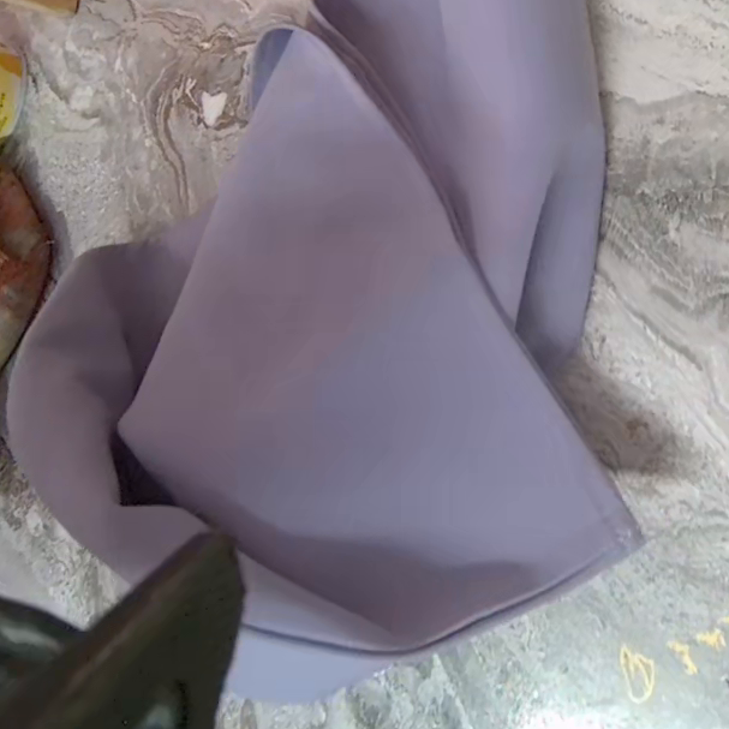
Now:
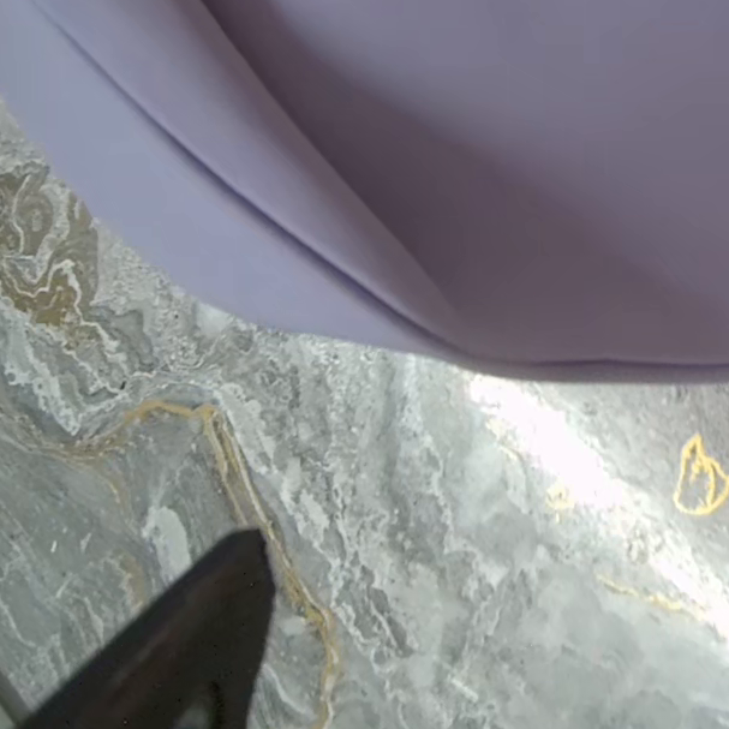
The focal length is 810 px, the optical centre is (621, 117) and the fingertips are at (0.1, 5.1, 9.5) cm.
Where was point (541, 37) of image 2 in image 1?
[411, 458]
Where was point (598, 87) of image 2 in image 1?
[450, 466]
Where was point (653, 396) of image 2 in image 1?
[590, 634]
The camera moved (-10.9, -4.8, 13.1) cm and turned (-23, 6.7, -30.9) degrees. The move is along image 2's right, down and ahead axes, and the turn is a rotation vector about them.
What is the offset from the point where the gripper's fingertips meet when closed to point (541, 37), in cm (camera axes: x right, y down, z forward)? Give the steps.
Same point in image 1: (411, 458)
Lens distortion: small
Corrected for the turn = (411, 458) rotated by (23, -6.7, 30.9) degrees = (262, -40)
Disparity in x = 262 - 541 = -279 px
Pixels from centre = 262 - 621 = -359 px
Depth = (focal length × move right - pixels from centre × move ahead) / disparity = (810 × (-10.9) - (-359) × 13.1) / (-279) = (-8829 - (-4702.9)) / (-279) = -4126.1 / (-279) = 14.8 cm
Right of the camera = (x - centre x) × depth / focal length = (541 - 621) × 14.8 / 810 = -1.5 cm
Down from the camera = (y - centre y) × depth / focal length = (37 - 117) × 14.8 / 810 = -1.5 cm
Offset = (right, down, depth) - fingertips = (-1.5, -1.5, 14.8) - (0.1, 5.1, 9.5) = (-1.6, -6.6, 5.3) cm
Between the fingers? no
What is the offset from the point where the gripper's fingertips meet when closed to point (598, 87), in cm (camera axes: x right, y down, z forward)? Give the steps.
Same point in image 1: (450, 466)
Lens distortion: small
Corrected for the turn = (450, 466) rotated by (23, -6.7, 30.9) degrees = (296, -14)
Disparity in x = 296 - 598 = -302 px
Pixels from centre = 296 - 621 = -325 px
Depth = (focal length × move right - pixels from centre × move ahead) / disparity = (810 × (-10.9) - (-325) × 13.1) / (-302) = (-8829 - (-4257.5)) / (-302) = -4571.5 / (-302) = 15.1 cm
Right of the camera = (x - centre x) × depth / focal length = (598 - 621) × 15.1 / 810 = -0.4 cm
Down from the camera = (y - centre y) × depth / focal length = (87 - 117) × 15.1 / 810 = -0.6 cm
Offset = (right, down, depth) - fingertips = (-0.4, -0.6, 15.1) - (0.1, 5.1, 9.5) = (-0.5, -5.7, 5.6) cm
Between the fingers? no
